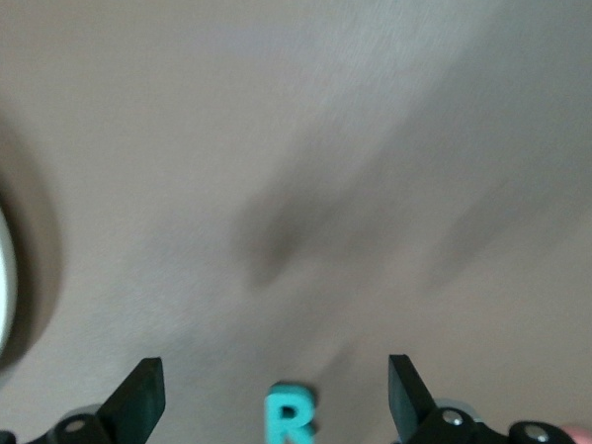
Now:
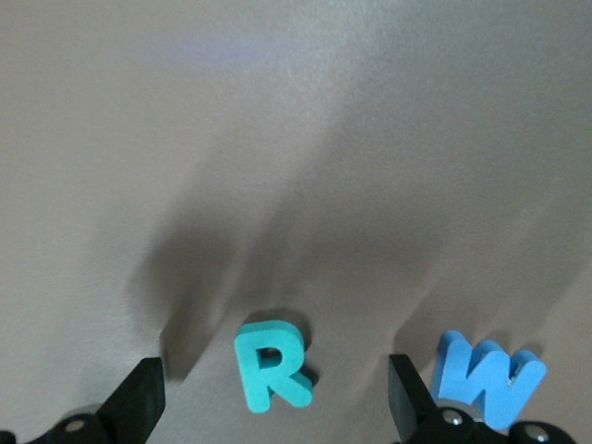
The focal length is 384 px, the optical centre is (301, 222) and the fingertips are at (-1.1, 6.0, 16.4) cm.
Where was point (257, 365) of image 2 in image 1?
[279, 416]
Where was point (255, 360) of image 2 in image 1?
[278, 413]
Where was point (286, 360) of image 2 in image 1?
[299, 416]
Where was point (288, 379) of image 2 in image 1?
[298, 428]
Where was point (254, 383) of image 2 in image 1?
[274, 428]
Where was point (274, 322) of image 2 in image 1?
[295, 389]
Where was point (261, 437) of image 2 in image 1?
out of view
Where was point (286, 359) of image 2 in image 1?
[299, 415]
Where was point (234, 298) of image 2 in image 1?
[266, 360]
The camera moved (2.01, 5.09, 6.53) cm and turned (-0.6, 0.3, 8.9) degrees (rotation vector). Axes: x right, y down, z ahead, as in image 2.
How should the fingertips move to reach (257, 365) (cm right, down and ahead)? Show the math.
Same point in image 1: (279, 416)
Lens distortion: small
Corrected for the turn = (279, 416) rotated by (0.6, -0.3, -8.9) degrees = (307, 412)
Shift in x = 307 - 257 = 50 px
Pixels from centre = 307 - 301 = 6 px
Depth = (focal length * move right - pixels from centre * move ahead) / shift = (384 * 2.01 - 6 * 6.53) / 50 = (771.84 - 39.18) / 50 = 732.66 / 50 = 14.7 cm
Right of the camera = (x - centre x) * depth / focal length = (257 - 301) * 14.7 / 384 = -1.7 cm
Down from the camera = (y - centre y) * depth / focal length = (365 - 222) * 14.7 / 384 = 5.5 cm
Offset = (right, down, depth) - fingertips = (-1.7, 5.5, 14.7) - (-1.1, 6.0, 16.4) = (-0.6, -0.5, -1.7) cm
Between the fingers? yes
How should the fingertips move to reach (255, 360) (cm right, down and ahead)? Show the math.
Same point in image 1: (278, 413)
Lens distortion: small
Corrected for the turn = (278, 413) rotated by (0.6, -0.3, -8.9) degrees = (305, 409)
Shift in x = 305 - 255 = 50 px
Pixels from centre = 305 - 301 = 4 px
Depth = (focal length * move right - pixels from centre * move ahead) / shift = (384 * 2.01 - 4 * 6.53) / 50 = (771.84 - 26.12) / 50 = 745.72 / 50 = 14.9 cm
Right of the camera = (x - centre x) * depth / focal length = (255 - 301) * 14.9 / 384 = -1.8 cm
Down from the camera = (y - centre y) * depth / focal length = (360 - 222) * 14.9 / 384 = 5.4 cm
Offset = (right, down, depth) - fingertips = (-1.8, 5.4, 14.9) - (-1.1, 6.0, 16.4) = (-0.7, -0.6, -1.5) cm
Between the fingers? yes
